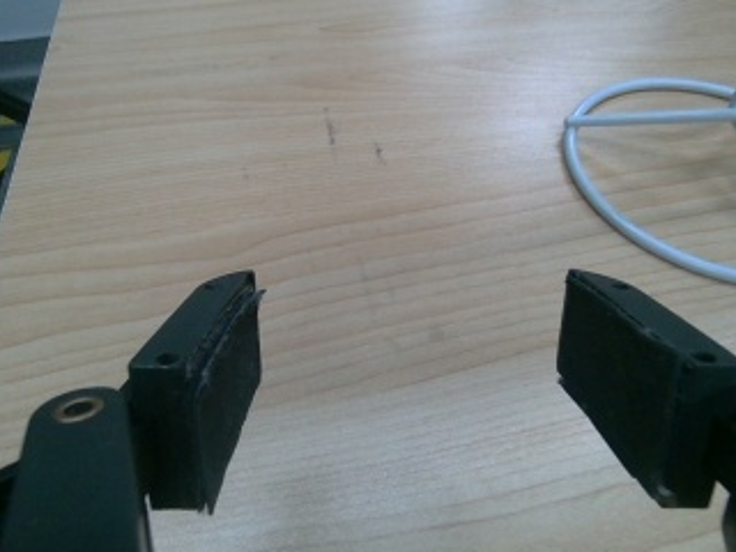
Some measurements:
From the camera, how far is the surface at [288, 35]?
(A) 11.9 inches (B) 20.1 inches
A
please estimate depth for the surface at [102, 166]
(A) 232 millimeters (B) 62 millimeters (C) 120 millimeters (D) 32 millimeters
A
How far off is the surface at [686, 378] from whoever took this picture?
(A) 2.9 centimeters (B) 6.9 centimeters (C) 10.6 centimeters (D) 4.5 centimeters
B
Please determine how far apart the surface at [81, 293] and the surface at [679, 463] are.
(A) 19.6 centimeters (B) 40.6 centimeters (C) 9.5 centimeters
A
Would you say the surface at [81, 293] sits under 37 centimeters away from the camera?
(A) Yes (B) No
A
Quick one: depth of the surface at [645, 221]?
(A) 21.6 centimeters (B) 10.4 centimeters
A
